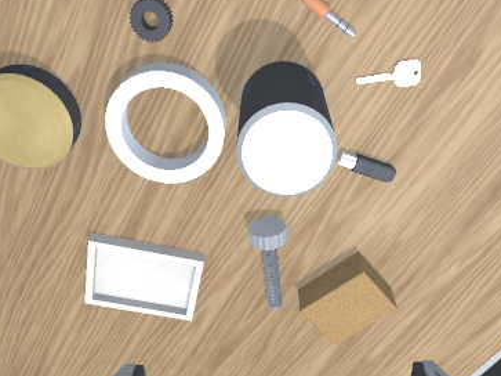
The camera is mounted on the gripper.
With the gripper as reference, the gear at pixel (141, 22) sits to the left.
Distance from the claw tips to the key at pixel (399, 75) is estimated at 0.388 m.
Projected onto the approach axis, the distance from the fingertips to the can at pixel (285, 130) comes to 0.264 m.
